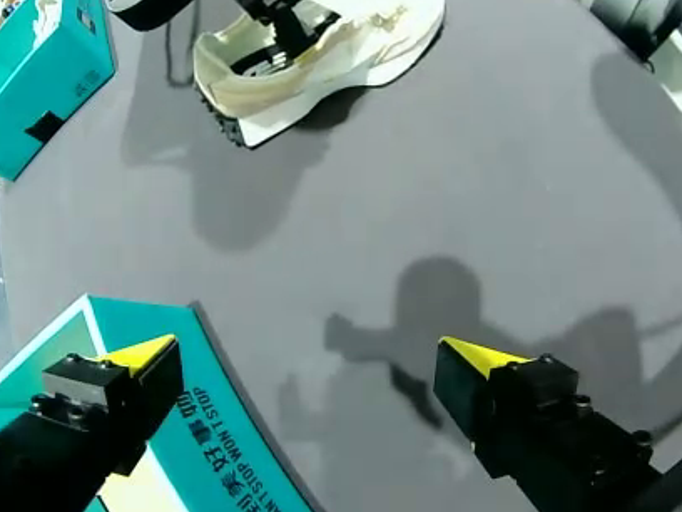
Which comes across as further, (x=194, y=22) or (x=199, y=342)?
(x=194, y=22)

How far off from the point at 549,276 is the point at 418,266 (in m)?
0.123

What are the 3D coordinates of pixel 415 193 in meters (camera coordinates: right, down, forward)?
(0.068, -0.056, 0.313)

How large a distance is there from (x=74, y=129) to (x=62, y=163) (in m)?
0.058

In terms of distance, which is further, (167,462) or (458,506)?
(458,506)

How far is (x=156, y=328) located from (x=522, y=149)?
0.366m

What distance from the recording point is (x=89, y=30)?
1.222 feet

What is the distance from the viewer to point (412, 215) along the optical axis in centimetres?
31.0

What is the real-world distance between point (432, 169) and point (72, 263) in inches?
17.78

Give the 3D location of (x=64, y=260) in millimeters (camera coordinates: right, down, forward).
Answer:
(-374, 17, 374)

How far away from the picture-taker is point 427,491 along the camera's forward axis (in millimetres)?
267

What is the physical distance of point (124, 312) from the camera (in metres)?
0.228

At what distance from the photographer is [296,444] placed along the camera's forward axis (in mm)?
294

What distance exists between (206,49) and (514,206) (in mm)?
316

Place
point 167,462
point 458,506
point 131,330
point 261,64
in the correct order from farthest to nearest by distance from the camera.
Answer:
point 261,64 > point 458,506 > point 131,330 > point 167,462

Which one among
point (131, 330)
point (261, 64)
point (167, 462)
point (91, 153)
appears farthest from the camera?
point (91, 153)

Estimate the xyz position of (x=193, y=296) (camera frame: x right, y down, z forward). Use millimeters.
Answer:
(-147, 44, 333)

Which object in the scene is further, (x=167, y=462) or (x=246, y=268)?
(x=246, y=268)

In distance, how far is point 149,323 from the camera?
0.252 m

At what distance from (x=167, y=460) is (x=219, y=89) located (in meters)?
0.296

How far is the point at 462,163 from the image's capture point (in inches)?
12.19

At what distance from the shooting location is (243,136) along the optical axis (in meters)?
0.345

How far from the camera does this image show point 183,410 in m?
0.224
